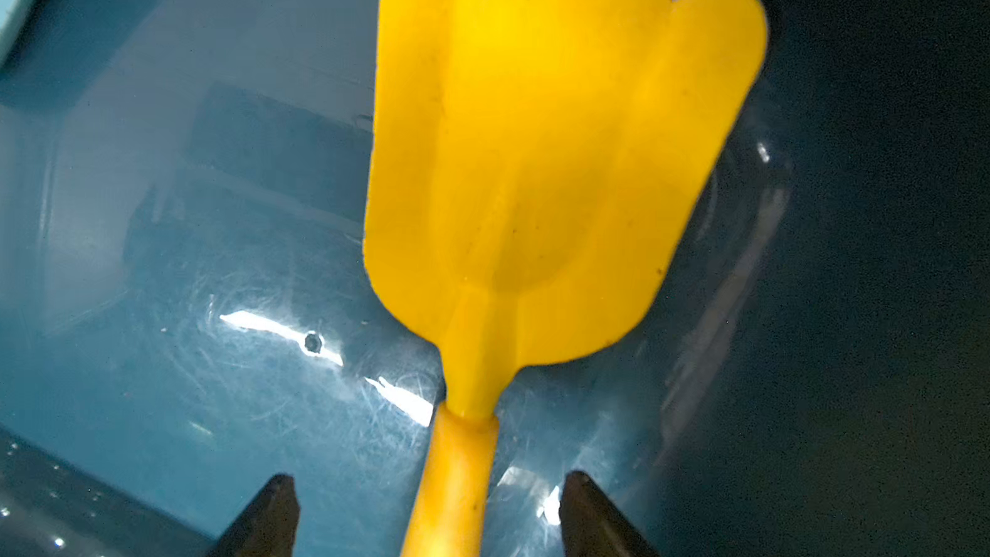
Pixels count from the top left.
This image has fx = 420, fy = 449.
the yellow shovel at (567, 71) along-axis offset from the gripper tips:
2.6 centimetres
vertical aim offset for the yellow shovel at (567, 71), gripper frame:
Up: 8.2 centimetres
the yellow shovel at (567, 71) horizontal side vs hand:
Right
